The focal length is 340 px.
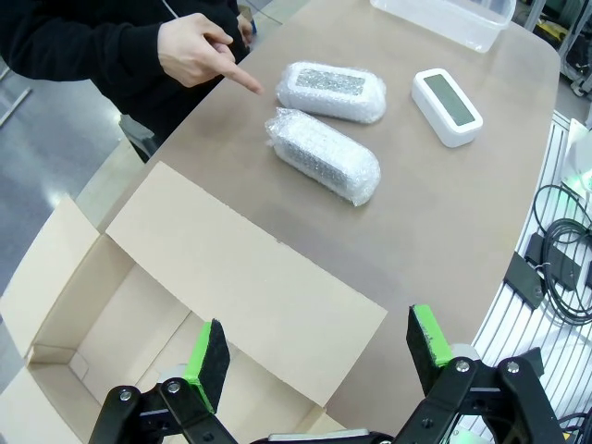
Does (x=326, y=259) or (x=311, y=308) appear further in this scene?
(x=326, y=259)

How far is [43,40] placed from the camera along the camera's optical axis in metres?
0.362

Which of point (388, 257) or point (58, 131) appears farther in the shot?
point (58, 131)

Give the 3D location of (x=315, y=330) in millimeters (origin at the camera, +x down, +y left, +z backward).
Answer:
(107, -21, -331)

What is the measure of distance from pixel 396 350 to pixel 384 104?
0.378m

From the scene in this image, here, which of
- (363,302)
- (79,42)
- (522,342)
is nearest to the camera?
(363,302)

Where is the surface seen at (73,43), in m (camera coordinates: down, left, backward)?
(-0.277, 0.336, -0.372)

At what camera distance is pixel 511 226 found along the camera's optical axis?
0.452 meters

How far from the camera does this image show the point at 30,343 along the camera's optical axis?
35.1cm

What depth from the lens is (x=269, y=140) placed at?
0.534 meters

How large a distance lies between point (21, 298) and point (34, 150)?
6.928 feet

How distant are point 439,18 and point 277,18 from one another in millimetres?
1685

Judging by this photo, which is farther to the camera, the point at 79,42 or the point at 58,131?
the point at 58,131

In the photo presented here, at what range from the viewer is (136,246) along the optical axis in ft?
1.250

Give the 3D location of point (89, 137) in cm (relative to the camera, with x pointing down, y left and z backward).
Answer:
(-55.4, 128.9, -176.9)

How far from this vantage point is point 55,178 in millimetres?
1690

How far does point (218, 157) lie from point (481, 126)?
0.434 meters

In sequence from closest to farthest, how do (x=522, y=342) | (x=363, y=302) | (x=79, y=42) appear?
(x=363, y=302)
(x=79, y=42)
(x=522, y=342)

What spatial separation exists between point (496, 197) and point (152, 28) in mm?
573

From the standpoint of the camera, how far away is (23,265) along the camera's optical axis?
390 mm

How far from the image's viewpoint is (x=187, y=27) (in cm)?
37.5

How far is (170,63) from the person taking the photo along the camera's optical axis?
0.386 metres

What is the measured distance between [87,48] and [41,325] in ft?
1.335
